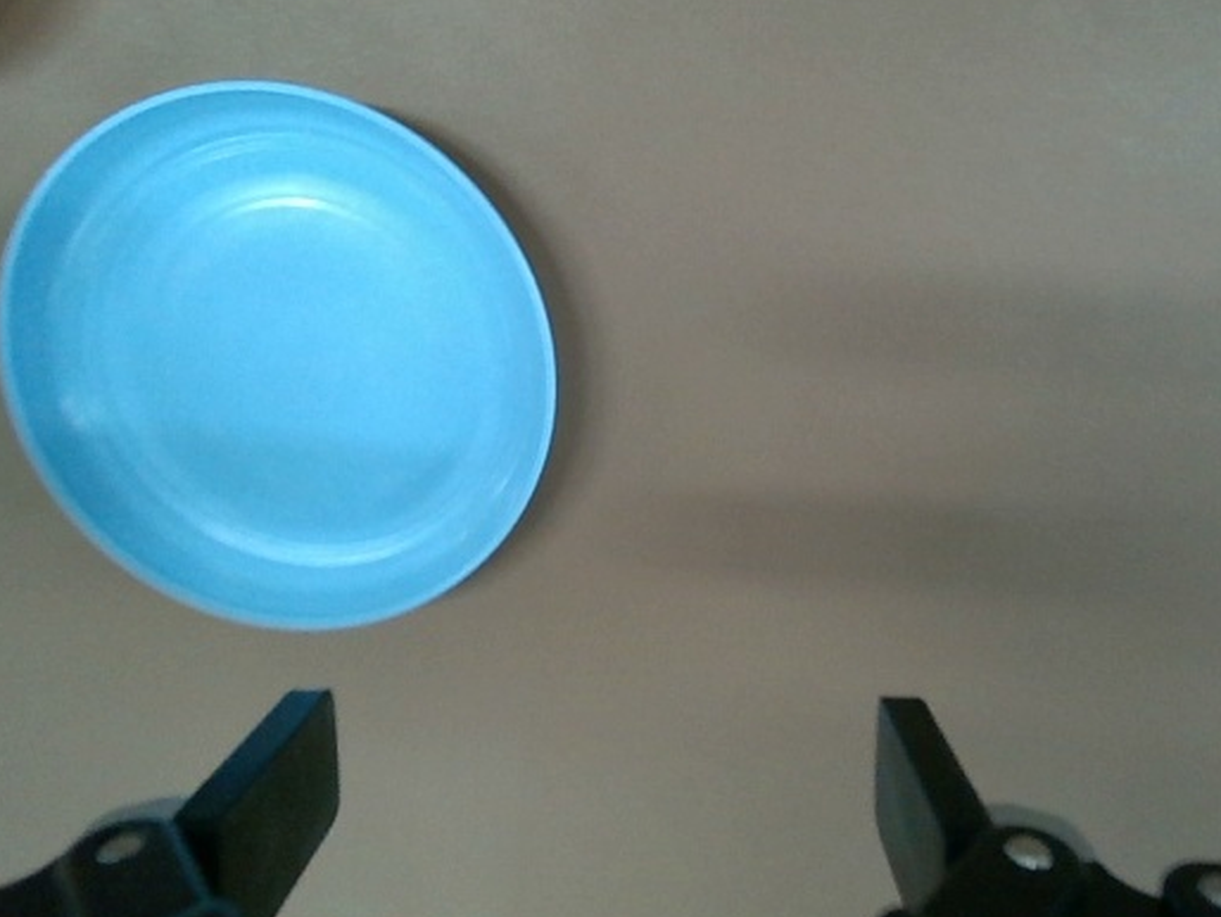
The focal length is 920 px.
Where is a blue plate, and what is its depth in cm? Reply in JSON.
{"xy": [276, 350], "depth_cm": 33.8}
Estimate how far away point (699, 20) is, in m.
0.311
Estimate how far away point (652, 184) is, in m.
0.325
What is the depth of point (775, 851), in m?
0.392
